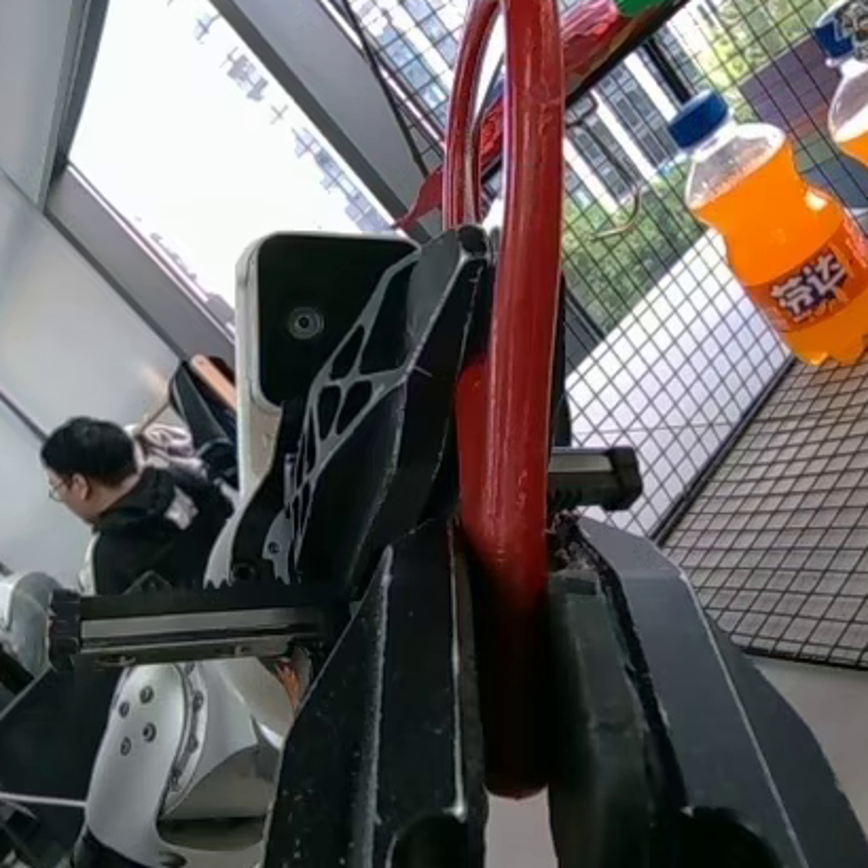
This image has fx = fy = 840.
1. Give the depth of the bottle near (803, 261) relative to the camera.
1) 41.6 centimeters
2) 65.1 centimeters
1
